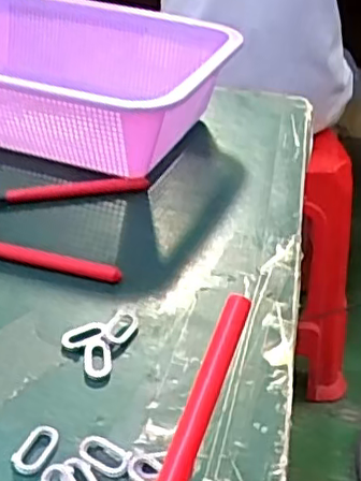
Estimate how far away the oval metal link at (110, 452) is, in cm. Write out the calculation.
Endpoints: (80, 443), (126, 469)
Actual size: about 2.3 cm
Size in pixels = sqrt((126 - 80)^2 + (469 - 443)^2) = 53 px
Focal length: about 680 px
Depth = focal length * actual size / size in pixels = 680 * 2.3 / 53 = 29.5 cm
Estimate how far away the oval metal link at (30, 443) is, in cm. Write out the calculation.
Endpoints: (54, 428), (17, 473)
Actual size: about 2.5 cm
Size in pixels = sqrt((54 - 17)^2 + (473 - 428)^2) = 58 px
Depth = focal length * actual size / size in pixels = 680 * 2.5 / 58 = 29.3 cm
